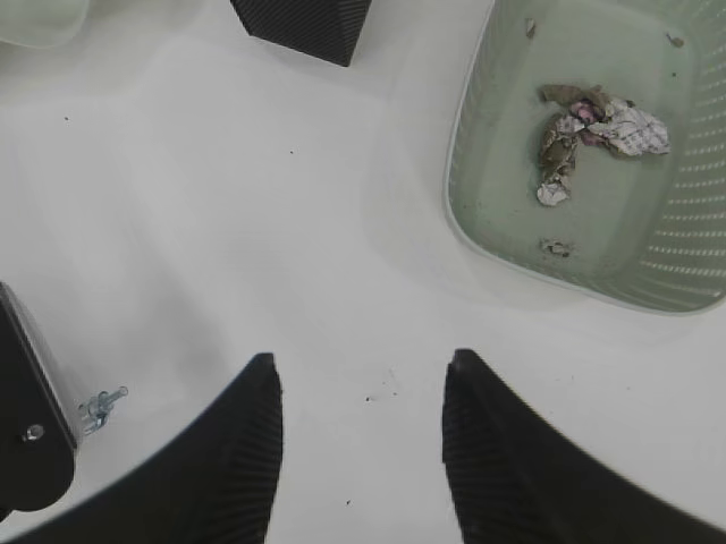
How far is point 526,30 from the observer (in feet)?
1.186

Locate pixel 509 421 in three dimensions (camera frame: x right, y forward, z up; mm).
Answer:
(23, 88, -27)

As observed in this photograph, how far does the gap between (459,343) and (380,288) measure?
6.1cm

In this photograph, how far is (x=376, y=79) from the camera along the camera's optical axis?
366mm

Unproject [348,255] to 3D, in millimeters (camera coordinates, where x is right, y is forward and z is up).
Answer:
(-11, 359, -3)

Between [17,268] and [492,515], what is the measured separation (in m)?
0.376

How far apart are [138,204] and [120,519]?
0.331 meters

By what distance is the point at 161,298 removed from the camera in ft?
1.187

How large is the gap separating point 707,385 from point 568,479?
1.100 ft

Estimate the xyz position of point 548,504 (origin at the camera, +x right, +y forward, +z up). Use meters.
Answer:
(0.022, 0.066, -0.030)

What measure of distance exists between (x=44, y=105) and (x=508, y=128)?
12.04 inches

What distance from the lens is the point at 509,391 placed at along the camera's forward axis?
9.9cm

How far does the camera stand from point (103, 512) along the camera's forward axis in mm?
66

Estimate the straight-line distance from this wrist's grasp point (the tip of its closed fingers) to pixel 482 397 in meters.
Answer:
0.034

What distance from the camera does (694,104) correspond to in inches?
13.80

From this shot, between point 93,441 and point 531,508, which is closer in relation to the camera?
point 531,508

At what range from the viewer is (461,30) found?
0.366 m

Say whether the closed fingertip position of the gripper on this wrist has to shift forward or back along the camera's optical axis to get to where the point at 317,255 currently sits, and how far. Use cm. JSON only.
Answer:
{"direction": "forward", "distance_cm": 23.9}

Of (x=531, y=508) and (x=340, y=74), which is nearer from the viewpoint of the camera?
(x=531, y=508)

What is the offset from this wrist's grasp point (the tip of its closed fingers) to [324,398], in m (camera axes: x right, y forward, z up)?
(-0.024, 0.233, -0.069)

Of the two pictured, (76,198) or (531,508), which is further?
(76,198)

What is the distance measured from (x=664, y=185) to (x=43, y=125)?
1.318 ft

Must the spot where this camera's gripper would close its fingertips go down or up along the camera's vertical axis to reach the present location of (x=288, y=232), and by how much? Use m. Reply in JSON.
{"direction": "up", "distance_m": 0.037}

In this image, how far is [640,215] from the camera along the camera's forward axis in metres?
0.351

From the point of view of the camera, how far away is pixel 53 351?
1.190ft
